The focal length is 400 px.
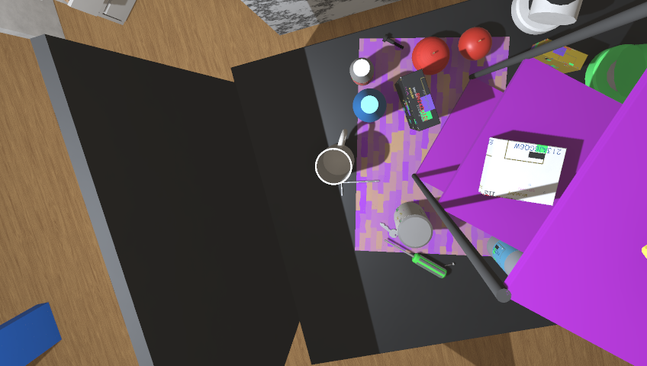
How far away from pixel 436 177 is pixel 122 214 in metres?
0.60

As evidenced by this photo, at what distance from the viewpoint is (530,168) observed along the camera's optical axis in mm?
522

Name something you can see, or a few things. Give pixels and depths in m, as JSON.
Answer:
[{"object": "screwdriver", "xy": [425, 263], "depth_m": 0.871}, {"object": "mug", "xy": [335, 162], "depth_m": 0.877}, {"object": "box", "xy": [561, 58], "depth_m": 0.734}]

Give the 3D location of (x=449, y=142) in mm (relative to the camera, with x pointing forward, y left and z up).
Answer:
(836, -260, 84)

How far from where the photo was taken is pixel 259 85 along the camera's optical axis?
87.2 centimetres

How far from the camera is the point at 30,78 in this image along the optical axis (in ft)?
5.85

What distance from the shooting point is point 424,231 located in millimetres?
760

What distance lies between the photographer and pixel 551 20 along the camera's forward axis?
2.336 ft

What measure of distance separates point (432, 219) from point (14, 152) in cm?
192.8

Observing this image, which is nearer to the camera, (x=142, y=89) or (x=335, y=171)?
(x=142, y=89)

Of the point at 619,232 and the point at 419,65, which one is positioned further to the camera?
the point at 419,65

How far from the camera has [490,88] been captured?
811 mm

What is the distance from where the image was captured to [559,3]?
659mm

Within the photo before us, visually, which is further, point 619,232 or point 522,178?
point 522,178

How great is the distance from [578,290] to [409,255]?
1.990ft

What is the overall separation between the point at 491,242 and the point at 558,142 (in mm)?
360

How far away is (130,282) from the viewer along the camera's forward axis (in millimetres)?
519

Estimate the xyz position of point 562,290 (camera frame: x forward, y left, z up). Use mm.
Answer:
(282, -167, -75)
